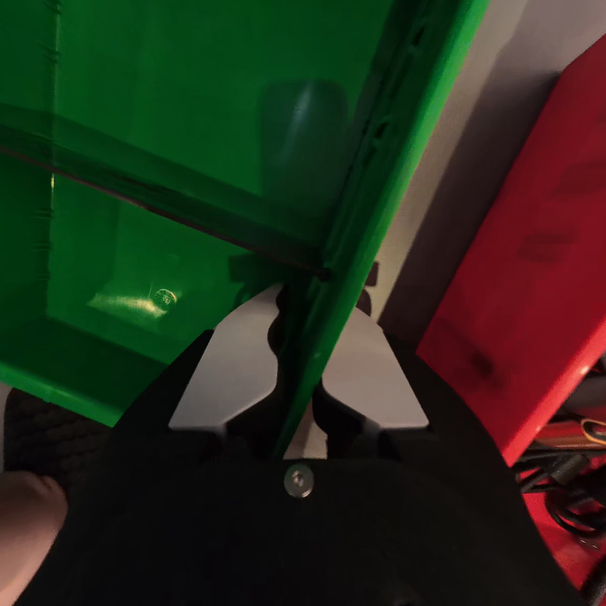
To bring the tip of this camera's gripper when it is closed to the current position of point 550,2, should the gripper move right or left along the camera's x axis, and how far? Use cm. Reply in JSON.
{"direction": "right", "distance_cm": 11.5}

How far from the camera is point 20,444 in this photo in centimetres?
22.7

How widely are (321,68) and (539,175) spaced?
115mm

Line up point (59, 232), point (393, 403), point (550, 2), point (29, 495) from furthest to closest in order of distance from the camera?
1. point (29, 495)
2. point (59, 232)
3. point (550, 2)
4. point (393, 403)

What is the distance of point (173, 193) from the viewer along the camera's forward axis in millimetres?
149

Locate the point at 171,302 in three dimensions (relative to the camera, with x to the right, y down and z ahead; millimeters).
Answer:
(-95, 0, 184)

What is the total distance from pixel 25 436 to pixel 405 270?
34.3cm

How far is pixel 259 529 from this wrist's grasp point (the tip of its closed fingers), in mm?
111

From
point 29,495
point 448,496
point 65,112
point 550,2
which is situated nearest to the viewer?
point 448,496

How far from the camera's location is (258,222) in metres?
0.157

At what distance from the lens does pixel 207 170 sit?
0.155 m

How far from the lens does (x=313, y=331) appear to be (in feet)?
0.285

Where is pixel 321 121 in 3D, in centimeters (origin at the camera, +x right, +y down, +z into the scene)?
(1.0, -9.9, 13.9)

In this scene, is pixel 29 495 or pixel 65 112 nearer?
pixel 65 112

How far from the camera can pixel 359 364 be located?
0.082 metres

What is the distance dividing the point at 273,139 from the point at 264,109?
0.015 m

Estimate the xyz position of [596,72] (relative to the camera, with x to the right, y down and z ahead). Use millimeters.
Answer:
(110, -86, 95)

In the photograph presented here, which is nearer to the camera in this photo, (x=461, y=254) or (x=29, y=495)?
(x=461, y=254)

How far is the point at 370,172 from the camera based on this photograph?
8.3 cm

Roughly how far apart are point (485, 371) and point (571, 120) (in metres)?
0.103

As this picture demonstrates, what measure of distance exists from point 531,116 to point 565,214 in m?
0.085

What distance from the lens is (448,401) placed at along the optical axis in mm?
70

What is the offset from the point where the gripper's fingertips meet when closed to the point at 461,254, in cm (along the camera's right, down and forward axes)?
(9.7, -2.2, 0.7)

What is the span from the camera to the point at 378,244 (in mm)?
65

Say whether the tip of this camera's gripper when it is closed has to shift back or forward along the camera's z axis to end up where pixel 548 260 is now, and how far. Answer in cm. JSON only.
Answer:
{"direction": "back", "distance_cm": 6.1}

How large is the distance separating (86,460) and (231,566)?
27.0 centimetres

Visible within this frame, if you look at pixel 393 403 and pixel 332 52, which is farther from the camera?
pixel 332 52
